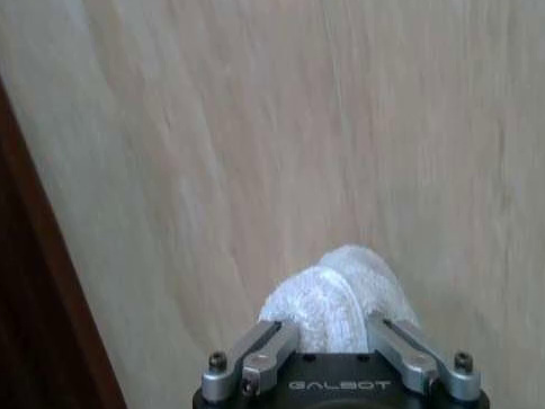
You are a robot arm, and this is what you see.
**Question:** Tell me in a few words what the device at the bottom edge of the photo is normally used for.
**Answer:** Gripping and moving objects

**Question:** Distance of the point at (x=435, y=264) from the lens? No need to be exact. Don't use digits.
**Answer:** Two hundred eighty millimetres.

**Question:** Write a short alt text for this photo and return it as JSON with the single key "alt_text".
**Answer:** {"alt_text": "A robot gripper holding a white, fabric-like item above a light wood-grain surface"}

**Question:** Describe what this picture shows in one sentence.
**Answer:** A black and silver gripper labelled GALBOT holds a bunched white, textured item that looks like cloth over a pale wood-grain surface, with a dark reddish-brown area at the left.

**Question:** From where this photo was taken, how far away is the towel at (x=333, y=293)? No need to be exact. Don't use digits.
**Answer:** One hundred seventy-one millimetres.

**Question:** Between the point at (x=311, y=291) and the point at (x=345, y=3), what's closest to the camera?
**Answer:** The point at (x=311, y=291).

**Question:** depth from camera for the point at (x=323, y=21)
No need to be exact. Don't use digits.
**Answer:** Two hundred forty-five millimetres.

